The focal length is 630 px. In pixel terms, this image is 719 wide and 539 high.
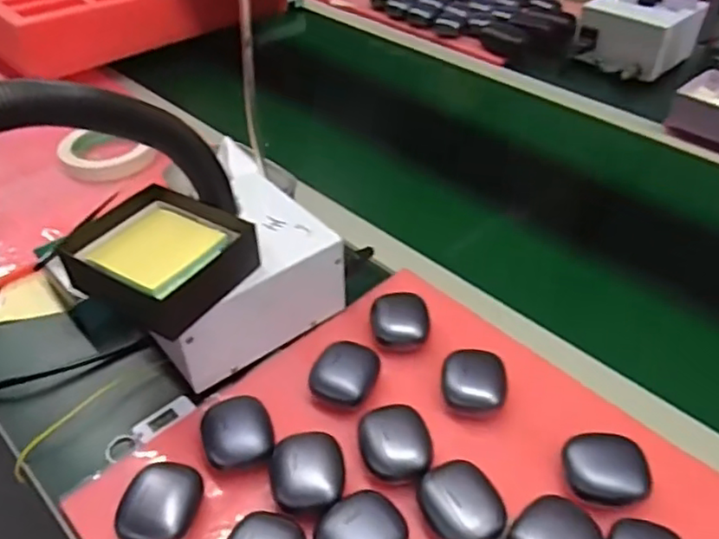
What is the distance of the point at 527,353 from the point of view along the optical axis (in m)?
0.520

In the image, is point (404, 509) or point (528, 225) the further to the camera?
point (528, 225)

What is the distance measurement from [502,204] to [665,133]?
0.294m

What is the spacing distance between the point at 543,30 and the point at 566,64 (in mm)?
88

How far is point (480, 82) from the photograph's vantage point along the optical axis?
1.019 metres

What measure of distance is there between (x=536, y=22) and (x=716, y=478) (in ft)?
2.692

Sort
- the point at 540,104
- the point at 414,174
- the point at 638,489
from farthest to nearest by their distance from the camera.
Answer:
1. the point at 414,174
2. the point at 540,104
3. the point at 638,489

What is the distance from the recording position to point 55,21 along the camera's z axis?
2.732 feet

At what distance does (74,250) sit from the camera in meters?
0.455

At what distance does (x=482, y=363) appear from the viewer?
485 millimetres

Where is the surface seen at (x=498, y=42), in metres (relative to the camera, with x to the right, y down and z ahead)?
(0.229, -0.374, 1.029)

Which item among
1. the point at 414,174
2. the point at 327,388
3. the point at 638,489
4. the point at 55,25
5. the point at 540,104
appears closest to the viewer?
the point at 638,489

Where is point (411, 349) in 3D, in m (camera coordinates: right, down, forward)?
(0.043, 0.067, 0.526)

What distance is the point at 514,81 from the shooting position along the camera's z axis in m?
0.984

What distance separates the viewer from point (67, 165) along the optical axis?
0.752 m

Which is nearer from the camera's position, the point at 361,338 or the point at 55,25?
the point at 361,338

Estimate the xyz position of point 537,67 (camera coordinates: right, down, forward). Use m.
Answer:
(0.279, -0.317, 0.981)

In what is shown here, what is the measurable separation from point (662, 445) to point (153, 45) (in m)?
0.868

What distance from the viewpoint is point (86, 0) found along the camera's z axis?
0.868 m

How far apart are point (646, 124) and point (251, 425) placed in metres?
0.702

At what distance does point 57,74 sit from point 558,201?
0.773 metres

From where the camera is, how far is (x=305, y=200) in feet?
2.182

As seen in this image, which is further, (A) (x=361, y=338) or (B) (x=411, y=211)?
(B) (x=411, y=211)
